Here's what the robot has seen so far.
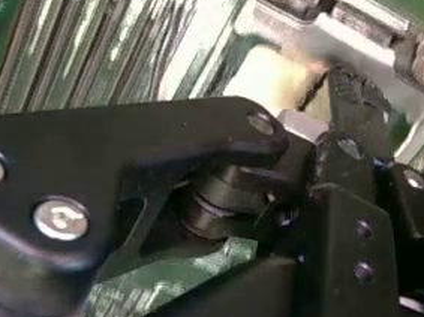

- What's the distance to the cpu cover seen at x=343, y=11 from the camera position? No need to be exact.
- 0.15m
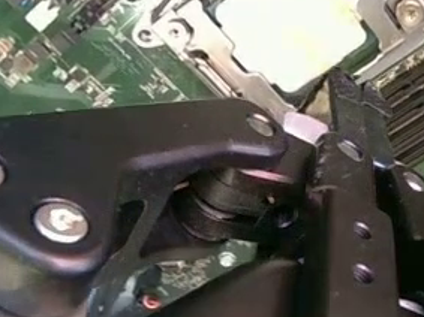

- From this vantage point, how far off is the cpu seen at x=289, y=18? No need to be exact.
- 0.20m
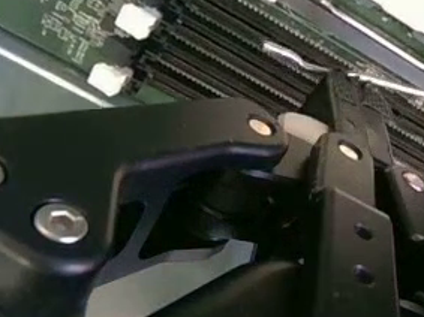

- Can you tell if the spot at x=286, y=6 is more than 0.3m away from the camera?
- nope
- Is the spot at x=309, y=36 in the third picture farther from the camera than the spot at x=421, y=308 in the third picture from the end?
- yep
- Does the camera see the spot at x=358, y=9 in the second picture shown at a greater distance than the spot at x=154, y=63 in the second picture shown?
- nope
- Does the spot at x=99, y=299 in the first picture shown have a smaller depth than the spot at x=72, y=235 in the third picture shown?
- nope
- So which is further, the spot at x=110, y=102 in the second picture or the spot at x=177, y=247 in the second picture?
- the spot at x=110, y=102 in the second picture
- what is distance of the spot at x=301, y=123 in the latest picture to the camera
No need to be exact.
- 0.13m
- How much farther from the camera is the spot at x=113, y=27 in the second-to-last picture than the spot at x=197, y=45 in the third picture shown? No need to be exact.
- 0.05m
